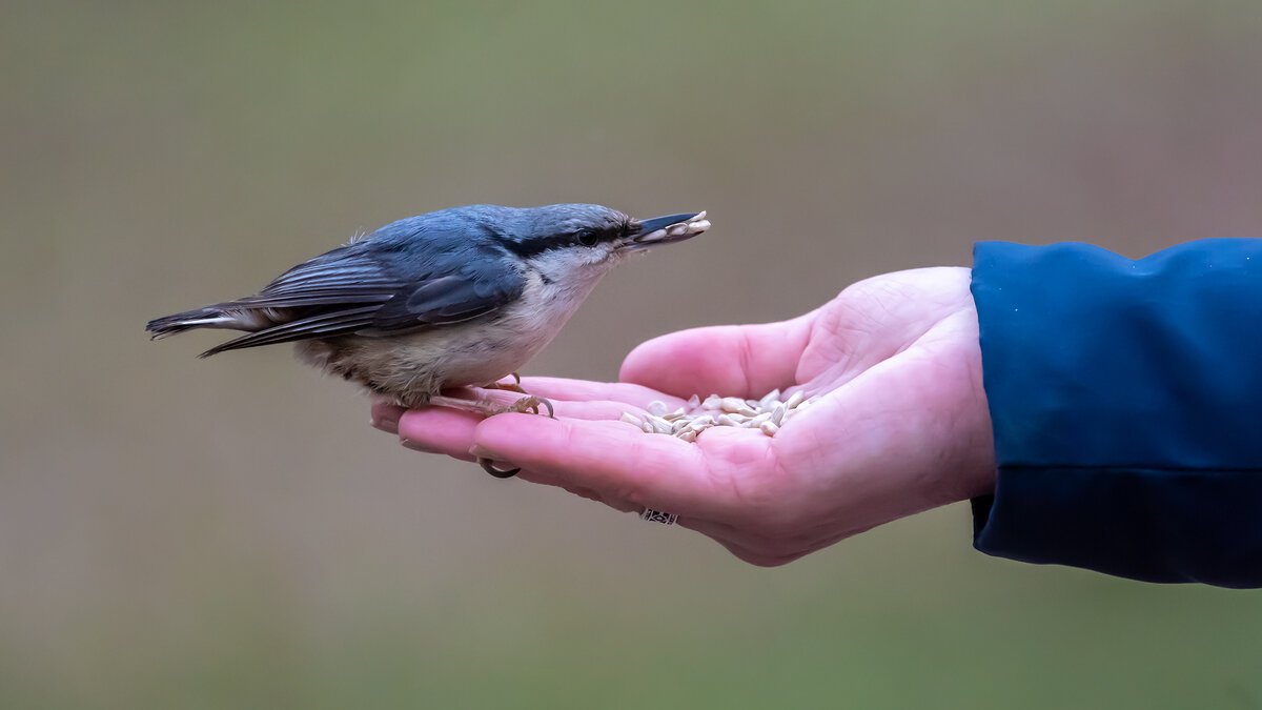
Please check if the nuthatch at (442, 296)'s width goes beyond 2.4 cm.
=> yes
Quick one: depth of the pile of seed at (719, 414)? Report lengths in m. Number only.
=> 0.358
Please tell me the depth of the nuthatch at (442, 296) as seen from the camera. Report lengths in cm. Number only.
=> 32.8
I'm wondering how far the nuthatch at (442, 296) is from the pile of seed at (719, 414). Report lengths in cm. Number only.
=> 8.4
